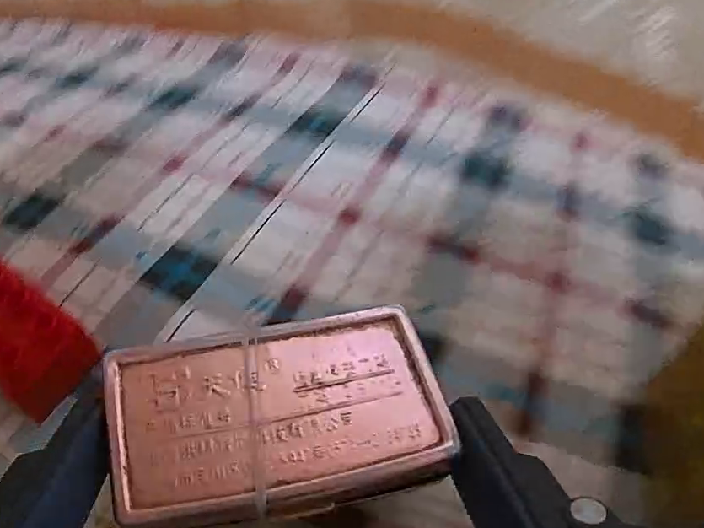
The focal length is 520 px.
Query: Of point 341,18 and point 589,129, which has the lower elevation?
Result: point 589,129
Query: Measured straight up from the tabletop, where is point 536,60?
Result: 2.5 centimetres
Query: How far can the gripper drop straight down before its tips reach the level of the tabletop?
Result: 1.6 centimetres
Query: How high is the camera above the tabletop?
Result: 13.5 centimetres
